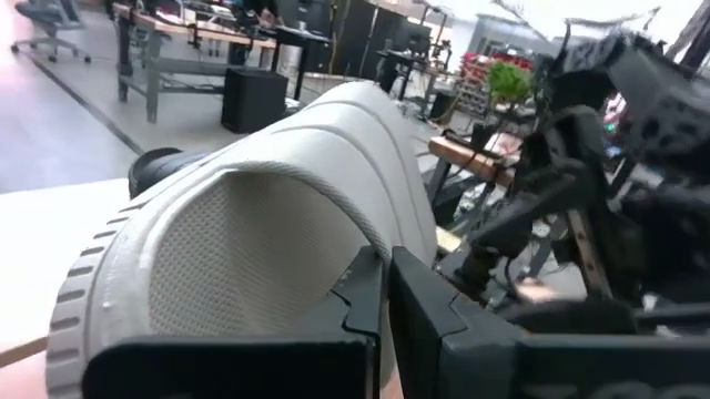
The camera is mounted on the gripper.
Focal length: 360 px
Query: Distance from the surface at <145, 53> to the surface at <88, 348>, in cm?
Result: 367.4 cm
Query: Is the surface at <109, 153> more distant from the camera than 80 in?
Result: yes
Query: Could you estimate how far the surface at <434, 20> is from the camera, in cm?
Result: 467.7 cm
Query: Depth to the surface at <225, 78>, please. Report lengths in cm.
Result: 353.5 cm
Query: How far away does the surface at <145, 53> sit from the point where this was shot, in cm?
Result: 303.1 cm
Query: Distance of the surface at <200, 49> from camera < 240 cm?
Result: no
